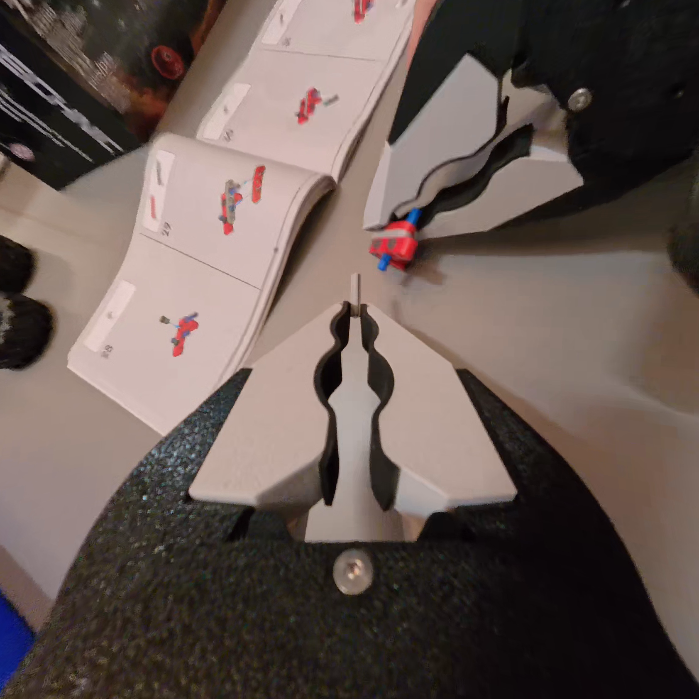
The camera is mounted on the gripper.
Estimate the camera's range to the surface at (294,454). Spell it out.
Answer:
seven centimetres
What distance separates the black set box at (66,51) from the camera? Spell it out.
Answer:
twenty-one centimetres
Please tell me the depth of the open instruction booklet at (199,271) as seen from the camera. Spell it out.
Answer:
twenty-two centimetres
Say how much deeper the surface at (52,48) sits than the surface at (247,438). Spell it out.
Answer:
thirteen centimetres
